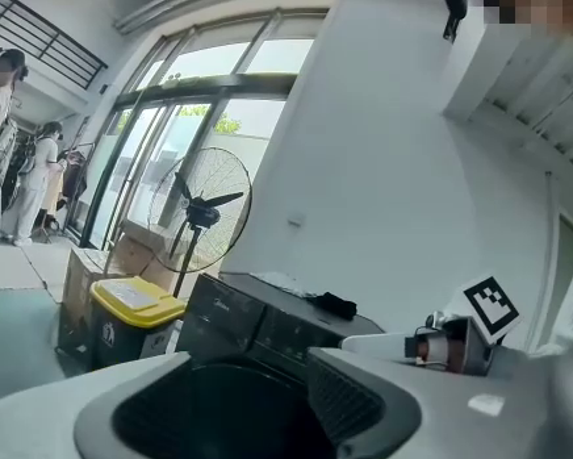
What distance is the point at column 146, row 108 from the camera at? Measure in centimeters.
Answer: 245.2cm
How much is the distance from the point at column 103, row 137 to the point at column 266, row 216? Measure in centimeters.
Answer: 381.7cm
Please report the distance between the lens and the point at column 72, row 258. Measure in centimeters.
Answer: 90.0cm
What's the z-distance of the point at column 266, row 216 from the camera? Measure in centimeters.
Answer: 134.3cm
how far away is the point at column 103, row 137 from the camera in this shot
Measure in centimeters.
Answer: 261.0cm
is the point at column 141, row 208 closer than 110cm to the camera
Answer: no
